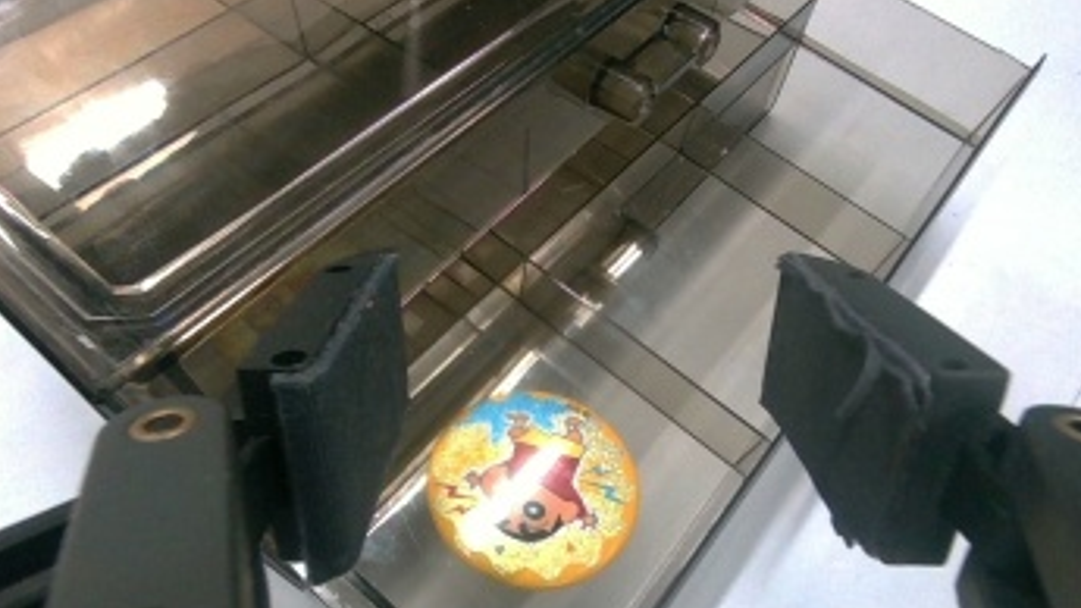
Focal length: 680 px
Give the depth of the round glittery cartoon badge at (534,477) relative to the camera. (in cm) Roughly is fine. about 14 centimetres
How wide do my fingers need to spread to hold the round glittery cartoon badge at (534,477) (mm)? about 41 millimetres
